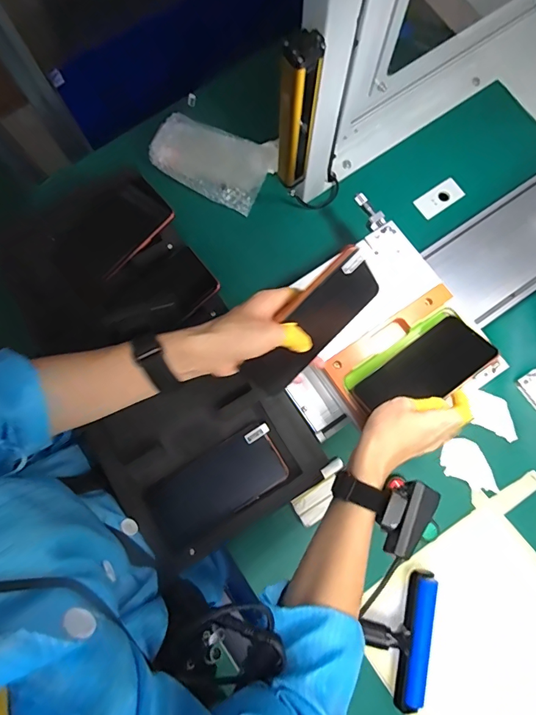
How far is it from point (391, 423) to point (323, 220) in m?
0.376

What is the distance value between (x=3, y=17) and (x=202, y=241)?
1.526 feet

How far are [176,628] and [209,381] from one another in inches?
10.22

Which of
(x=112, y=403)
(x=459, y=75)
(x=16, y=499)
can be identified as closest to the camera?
(x=16, y=499)

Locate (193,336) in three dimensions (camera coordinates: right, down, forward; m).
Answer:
(-0.066, -0.018, 0.371)

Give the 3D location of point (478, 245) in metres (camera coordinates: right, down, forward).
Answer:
(0.284, -0.152, 0.577)

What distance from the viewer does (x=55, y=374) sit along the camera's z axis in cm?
36.8

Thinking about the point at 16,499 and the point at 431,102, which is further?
the point at 431,102

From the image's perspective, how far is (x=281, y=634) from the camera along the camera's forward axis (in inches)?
13.78

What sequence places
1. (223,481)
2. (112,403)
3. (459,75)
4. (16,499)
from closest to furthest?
(16,499) → (112,403) → (223,481) → (459,75)

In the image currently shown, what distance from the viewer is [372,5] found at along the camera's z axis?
0.431 metres

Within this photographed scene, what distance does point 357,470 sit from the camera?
40.2cm

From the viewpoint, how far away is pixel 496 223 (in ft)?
1.914

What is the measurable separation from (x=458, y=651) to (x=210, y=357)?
564 millimetres

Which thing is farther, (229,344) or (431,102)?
(431,102)

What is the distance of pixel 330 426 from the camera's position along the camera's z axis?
1.836 ft

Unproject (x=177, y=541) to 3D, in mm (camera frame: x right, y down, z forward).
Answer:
(-103, 208, 482)

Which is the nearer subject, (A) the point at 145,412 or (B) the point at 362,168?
(A) the point at 145,412

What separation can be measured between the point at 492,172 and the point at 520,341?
0.273 meters

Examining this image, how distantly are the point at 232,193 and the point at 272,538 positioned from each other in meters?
0.516

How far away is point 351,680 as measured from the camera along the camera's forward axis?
0.345 meters

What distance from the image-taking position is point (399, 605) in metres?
0.568

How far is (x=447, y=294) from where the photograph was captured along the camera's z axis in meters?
0.519
